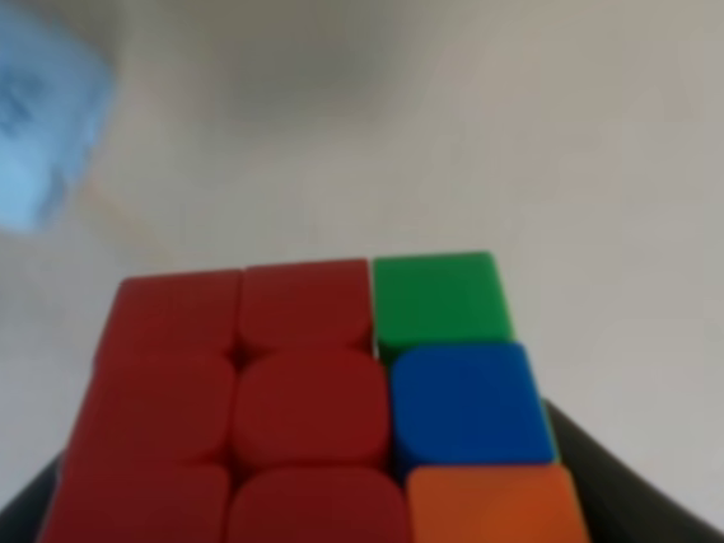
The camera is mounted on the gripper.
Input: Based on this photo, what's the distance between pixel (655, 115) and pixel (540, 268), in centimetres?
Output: approx. 6.2 cm
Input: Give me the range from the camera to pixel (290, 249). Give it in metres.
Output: approx. 0.249 m
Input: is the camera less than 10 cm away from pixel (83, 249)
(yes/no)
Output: no
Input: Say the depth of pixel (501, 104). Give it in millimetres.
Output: approx. 247 mm
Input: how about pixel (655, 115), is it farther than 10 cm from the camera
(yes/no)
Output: yes
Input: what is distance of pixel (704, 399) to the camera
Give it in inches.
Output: approx. 11.3 in
